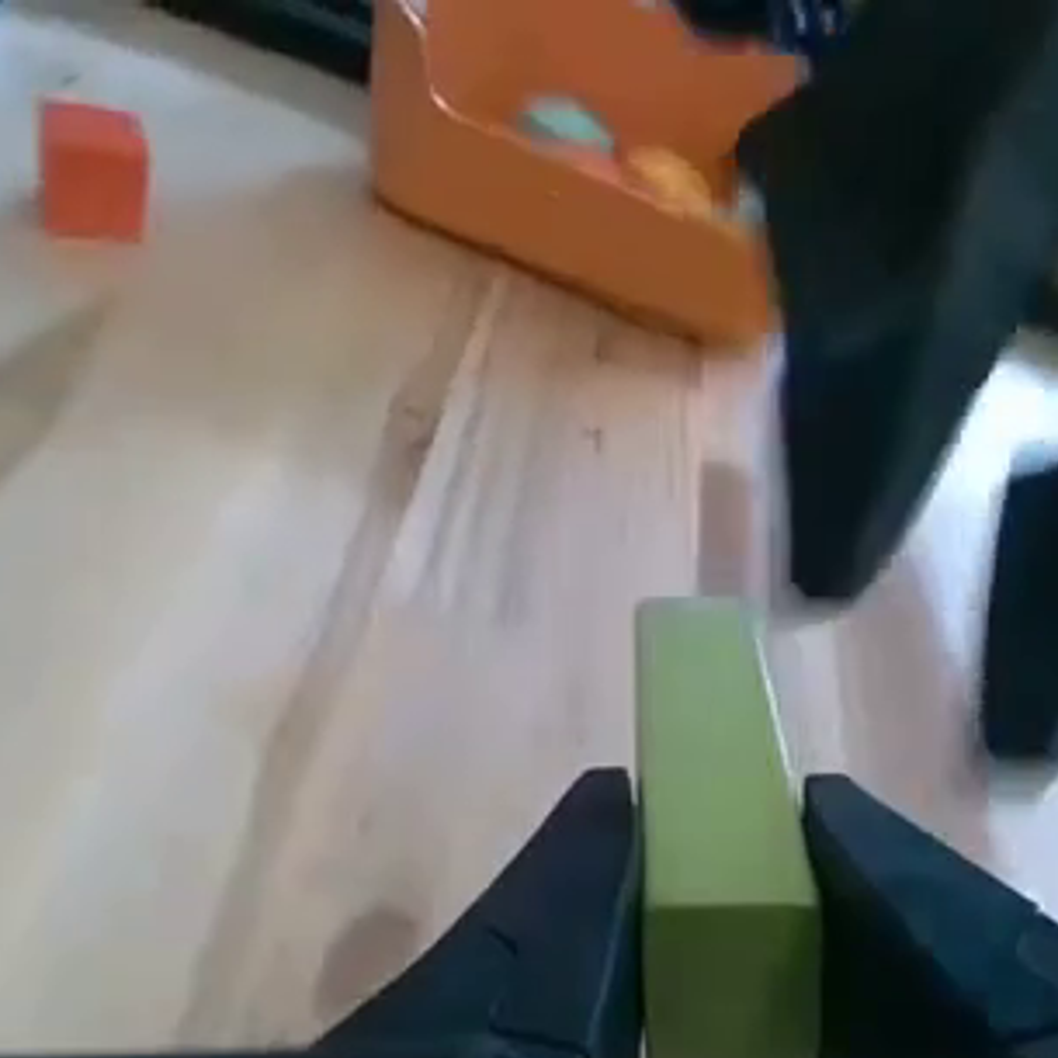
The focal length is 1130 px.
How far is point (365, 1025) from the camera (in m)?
0.062
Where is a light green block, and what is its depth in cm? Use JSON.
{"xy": [733, 934], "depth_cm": 8.7}
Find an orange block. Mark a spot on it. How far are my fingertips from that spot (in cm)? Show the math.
Where the fingertips would meet: at (730, 820), depth ≈ 10.9 cm
Orange block: at (95, 157), depth ≈ 34.7 cm
Ahead = object depth - fingertip depth = 34.7 - 10.9 = 23.8 cm
Right of the fingertips ≈ -17.3 cm
Down from the fingertips ≈ -16.4 cm
Straight-line distance = sqrt(ahead^2 + right^2 + down^2) = sqrt(23.8^2 + (-17.3)^2 + (-16.4)^2) = 33.7 cm
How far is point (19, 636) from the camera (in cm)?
24.3
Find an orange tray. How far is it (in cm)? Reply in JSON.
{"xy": [473, 53], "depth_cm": 49.4}
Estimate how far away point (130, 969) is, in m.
0.201
